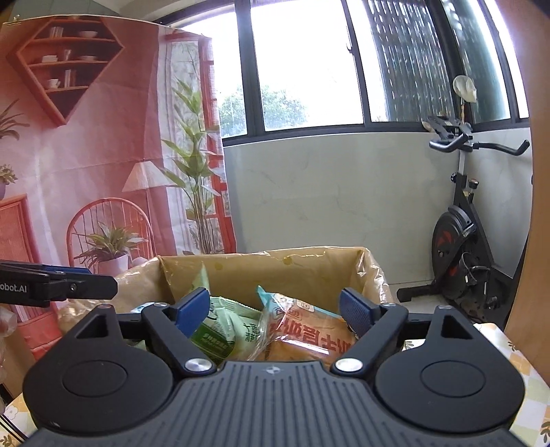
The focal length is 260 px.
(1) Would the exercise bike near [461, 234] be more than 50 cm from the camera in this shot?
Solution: yes
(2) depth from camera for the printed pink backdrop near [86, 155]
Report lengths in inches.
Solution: It's roughly 30.2 in from the lens.
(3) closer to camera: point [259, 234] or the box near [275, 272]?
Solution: The box near [275, 272] sits closer.
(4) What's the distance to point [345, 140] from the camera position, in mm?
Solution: Close to 1399 mm.
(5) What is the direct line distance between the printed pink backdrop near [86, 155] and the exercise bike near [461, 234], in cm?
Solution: Roughly 163.3 cm.
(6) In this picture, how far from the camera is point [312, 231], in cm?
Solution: I'd say 155.0 cm.
